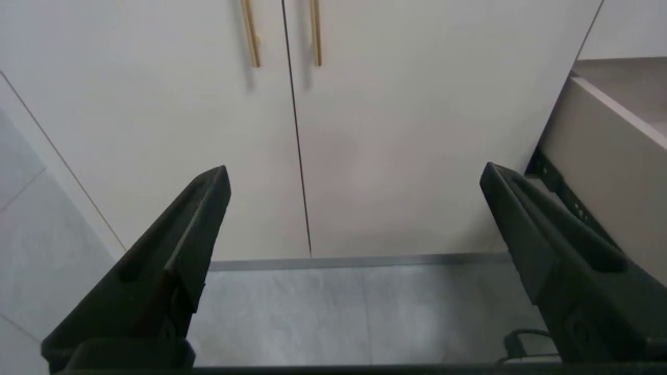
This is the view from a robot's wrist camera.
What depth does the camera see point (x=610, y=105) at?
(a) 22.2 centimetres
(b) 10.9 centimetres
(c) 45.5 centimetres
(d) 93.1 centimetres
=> c
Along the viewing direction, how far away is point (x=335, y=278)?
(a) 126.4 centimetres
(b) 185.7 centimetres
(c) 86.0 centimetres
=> c
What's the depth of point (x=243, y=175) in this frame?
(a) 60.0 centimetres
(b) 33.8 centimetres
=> a
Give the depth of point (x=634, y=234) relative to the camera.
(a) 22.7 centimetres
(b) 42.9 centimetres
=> b
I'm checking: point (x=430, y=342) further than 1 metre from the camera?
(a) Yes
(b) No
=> b
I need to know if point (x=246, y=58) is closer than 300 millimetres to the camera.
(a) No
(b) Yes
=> a
